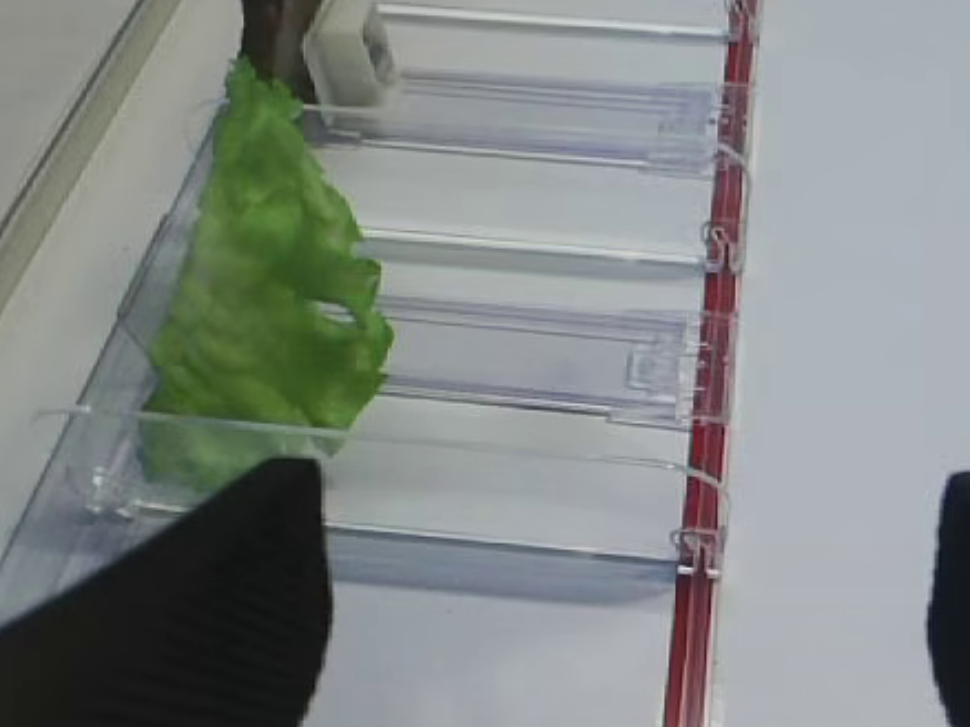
Query: With 0.1 m more along my pointing direction, would I still be short of the red strip at (694, 617)?
[a] Yes [b] No
Result: a
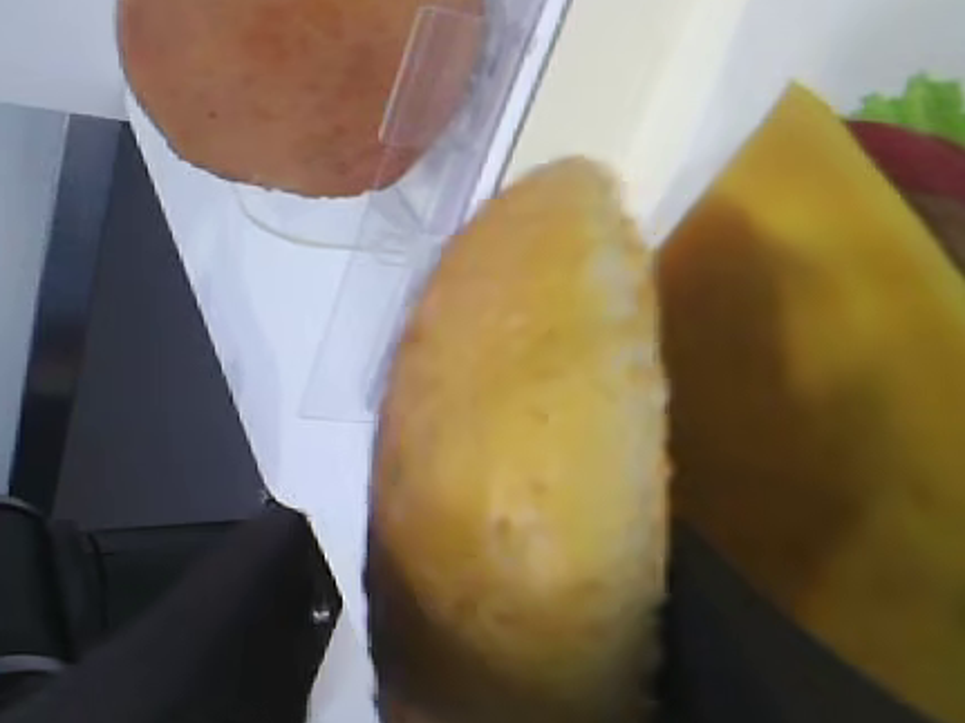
Query: With 0.072 m more along my pointing direction, would I still be short of the tomato slice at (937, 166)?
[a] No [b] Yes
Result: a
